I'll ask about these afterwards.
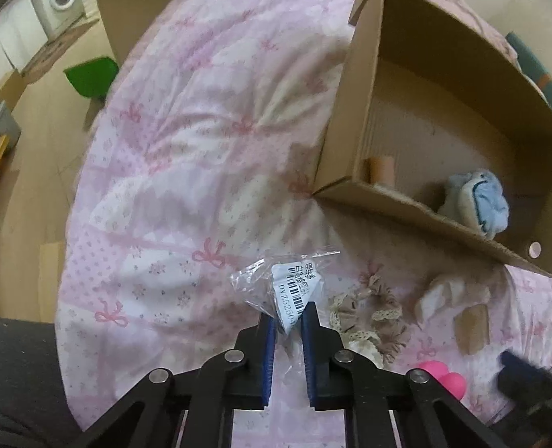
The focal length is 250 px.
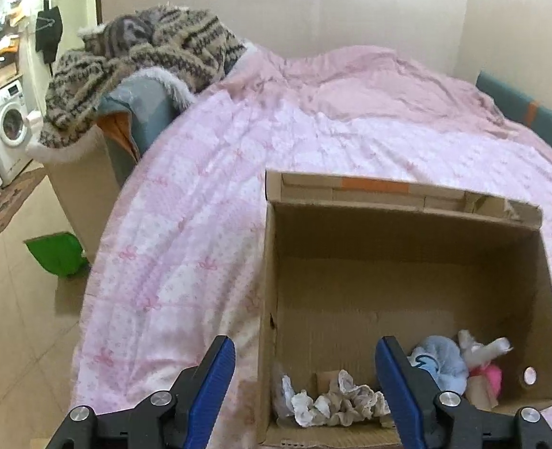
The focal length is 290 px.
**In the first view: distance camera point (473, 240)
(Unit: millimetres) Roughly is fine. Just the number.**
133

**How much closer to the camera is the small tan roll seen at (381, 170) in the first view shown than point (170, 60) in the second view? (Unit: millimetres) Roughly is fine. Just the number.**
353

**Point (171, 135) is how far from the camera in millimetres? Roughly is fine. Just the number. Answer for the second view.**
502

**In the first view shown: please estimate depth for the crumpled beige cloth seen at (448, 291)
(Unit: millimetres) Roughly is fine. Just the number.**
161

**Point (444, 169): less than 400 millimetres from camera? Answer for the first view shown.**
yes

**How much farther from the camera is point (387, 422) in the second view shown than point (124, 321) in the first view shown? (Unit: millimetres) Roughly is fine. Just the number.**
43

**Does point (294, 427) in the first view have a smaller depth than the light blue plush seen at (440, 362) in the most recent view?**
yes

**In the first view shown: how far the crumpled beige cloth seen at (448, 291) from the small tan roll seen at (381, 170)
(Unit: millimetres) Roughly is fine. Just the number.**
118

